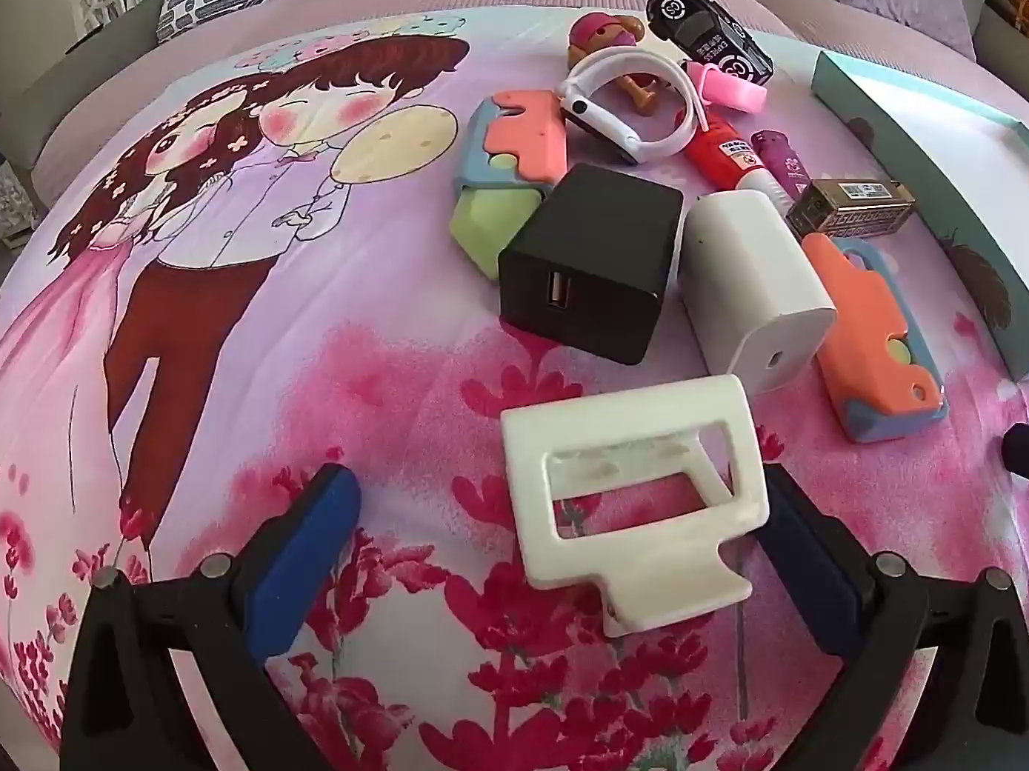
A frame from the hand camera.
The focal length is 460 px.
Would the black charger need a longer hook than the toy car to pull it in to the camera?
no
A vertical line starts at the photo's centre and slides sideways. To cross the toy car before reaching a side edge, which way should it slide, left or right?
right
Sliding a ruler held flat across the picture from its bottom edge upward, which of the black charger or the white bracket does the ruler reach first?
the white bracket
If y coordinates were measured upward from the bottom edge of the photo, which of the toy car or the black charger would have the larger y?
the toy car
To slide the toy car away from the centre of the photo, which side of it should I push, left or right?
left
